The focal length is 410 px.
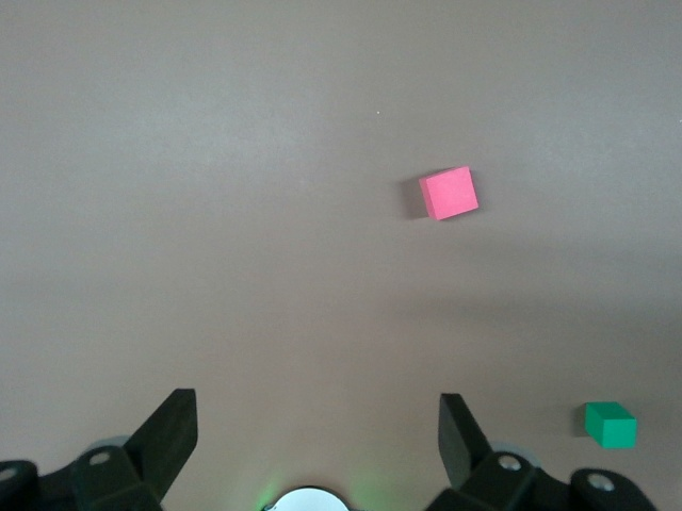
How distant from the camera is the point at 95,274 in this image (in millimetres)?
665

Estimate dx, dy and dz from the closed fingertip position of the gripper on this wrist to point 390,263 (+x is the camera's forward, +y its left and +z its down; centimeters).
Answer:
(48.0, -8.2, -5.7)

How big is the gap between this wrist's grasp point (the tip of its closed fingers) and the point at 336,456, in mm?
614

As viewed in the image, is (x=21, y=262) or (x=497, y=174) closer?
(x=497, y=174)

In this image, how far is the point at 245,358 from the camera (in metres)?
0.683

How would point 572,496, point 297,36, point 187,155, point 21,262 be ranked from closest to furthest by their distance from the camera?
point 572,496, point 297,36, point 187,155, point 21,262

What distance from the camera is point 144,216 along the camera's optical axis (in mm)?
644

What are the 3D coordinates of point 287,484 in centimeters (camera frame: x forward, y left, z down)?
(72.6, 10.1, 39.8)

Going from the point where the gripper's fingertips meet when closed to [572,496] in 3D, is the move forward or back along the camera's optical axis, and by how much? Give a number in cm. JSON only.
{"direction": "back", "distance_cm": 6.8}

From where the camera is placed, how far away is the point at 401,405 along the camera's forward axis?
2.260 ft

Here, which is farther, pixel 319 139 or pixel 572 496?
pixel 319 139

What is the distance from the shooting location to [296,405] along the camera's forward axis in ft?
2.283

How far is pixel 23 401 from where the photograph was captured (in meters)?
0.714

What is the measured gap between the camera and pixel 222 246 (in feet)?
2.127

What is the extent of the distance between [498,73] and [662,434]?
0.644 meters

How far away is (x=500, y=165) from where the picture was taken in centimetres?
61.0

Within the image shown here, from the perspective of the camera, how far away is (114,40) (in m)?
0.596

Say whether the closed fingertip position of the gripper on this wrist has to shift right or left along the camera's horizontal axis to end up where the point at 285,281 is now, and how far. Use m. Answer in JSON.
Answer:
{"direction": "left", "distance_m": 0.084}

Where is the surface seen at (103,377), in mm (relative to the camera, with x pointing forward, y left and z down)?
(699, 411, 201)

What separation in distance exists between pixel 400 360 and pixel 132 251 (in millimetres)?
464

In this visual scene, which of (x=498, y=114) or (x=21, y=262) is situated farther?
(x=21, y=262)

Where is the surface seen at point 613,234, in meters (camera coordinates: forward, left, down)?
(0.623, -0.409, -0.039)

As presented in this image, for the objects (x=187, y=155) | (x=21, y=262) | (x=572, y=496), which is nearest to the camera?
(x=572, y=496)

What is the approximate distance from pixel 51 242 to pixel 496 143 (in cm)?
70.9

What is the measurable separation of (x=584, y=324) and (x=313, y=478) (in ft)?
1.717

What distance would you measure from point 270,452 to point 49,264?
19.00 inches

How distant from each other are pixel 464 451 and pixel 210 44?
642 mm
